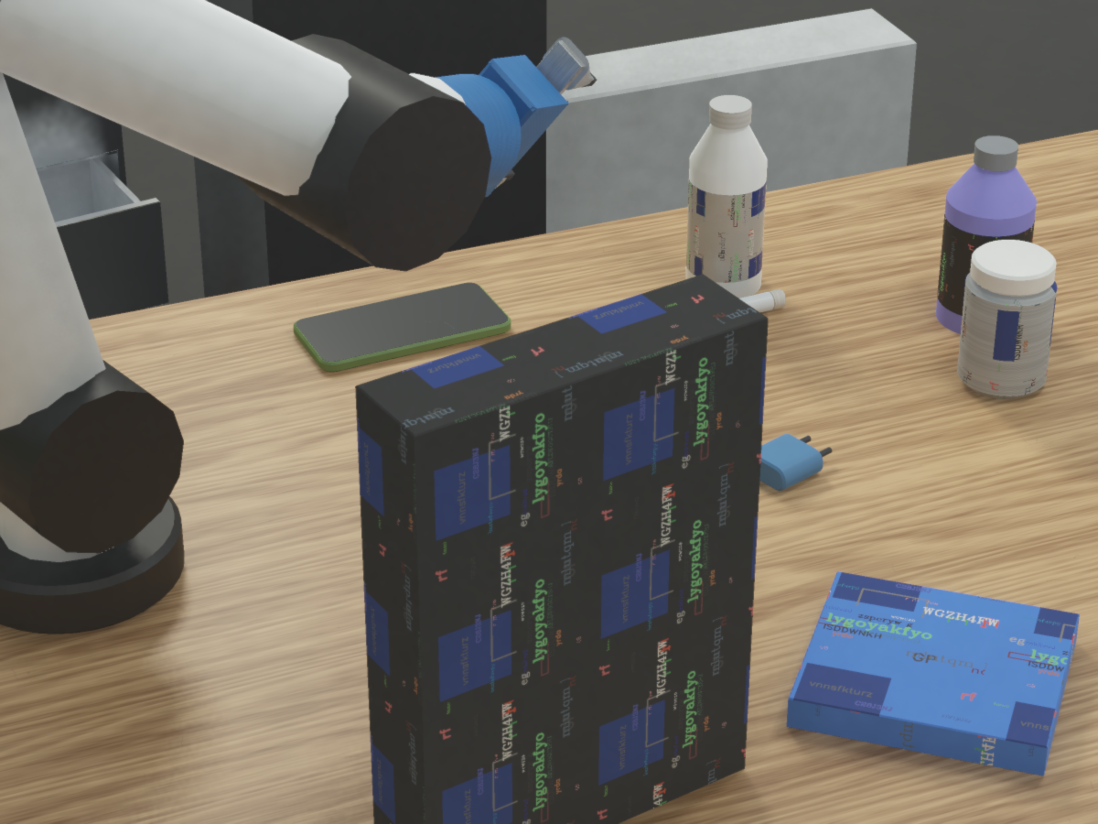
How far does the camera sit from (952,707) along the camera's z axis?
1.47 m

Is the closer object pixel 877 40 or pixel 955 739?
pixel 955 739

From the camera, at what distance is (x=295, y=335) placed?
1.87 metres

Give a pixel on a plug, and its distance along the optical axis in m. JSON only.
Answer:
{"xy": [790, 460], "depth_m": 1.695}

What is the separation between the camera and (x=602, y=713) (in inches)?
53.88

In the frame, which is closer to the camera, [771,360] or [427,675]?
[427,675]

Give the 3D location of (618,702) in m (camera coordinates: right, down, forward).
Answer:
(0.037, 0.152, 1.372)

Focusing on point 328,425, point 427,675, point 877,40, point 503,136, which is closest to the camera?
point 427,675

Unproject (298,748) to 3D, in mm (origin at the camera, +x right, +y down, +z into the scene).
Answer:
(-140, 189, 1471)

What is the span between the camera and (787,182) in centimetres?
345.4

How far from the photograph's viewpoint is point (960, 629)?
5.029ft

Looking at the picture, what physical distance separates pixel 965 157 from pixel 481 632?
0.96 meters

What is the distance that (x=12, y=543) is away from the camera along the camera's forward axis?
1572 millimetres

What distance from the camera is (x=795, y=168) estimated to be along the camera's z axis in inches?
135.77

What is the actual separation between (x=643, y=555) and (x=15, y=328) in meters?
0.39

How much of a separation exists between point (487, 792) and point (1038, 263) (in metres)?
0.62

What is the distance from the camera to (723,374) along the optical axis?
1306 millimetres

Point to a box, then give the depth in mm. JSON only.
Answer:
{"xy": [935, 673], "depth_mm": 1497}

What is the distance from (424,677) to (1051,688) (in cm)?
40.1
